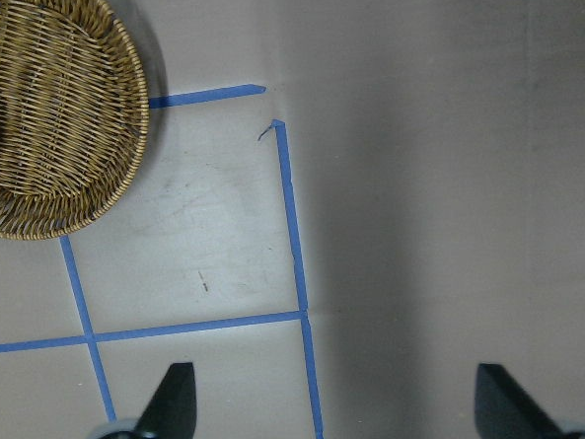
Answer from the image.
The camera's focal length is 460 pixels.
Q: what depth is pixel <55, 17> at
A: 41.3 cm.
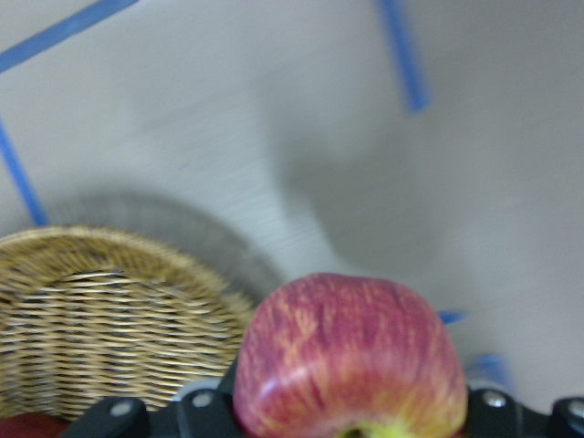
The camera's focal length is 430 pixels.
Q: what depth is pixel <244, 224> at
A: 25.2 cm.
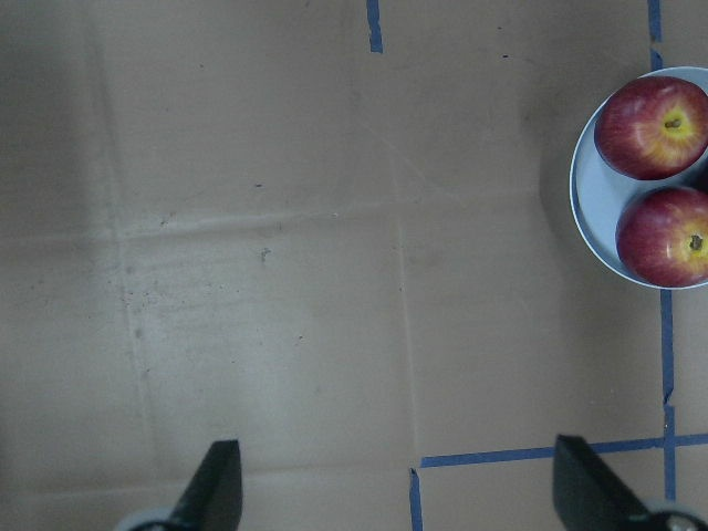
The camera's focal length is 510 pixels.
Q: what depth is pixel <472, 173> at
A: 44.7 cm.
